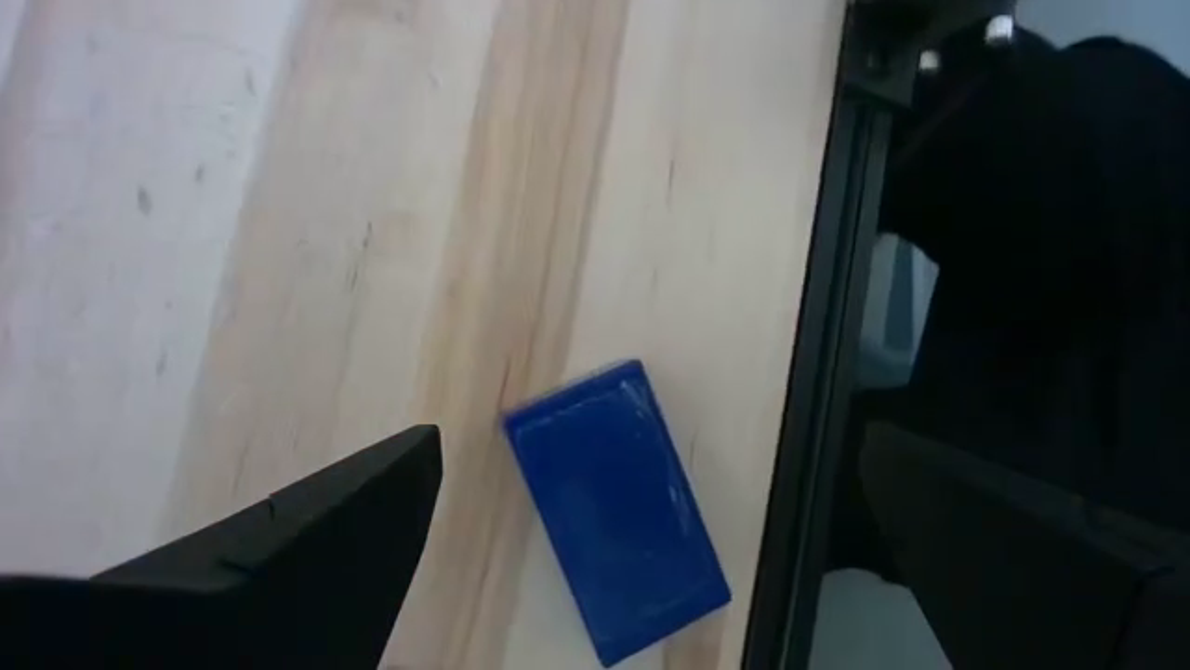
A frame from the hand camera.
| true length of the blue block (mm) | 61 |
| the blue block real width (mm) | 34 |
